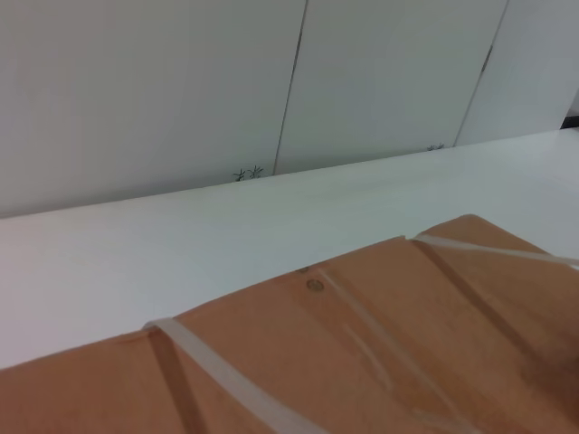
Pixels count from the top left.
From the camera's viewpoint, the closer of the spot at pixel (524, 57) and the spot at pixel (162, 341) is the spot at pixel (162, 341).
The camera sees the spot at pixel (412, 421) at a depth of 344 mm.
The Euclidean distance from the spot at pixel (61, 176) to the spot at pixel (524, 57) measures 646 mm.
